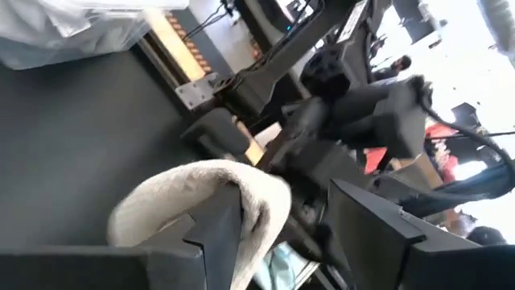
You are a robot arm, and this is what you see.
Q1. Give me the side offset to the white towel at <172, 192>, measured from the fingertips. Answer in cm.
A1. 4.6cm to the left or so.

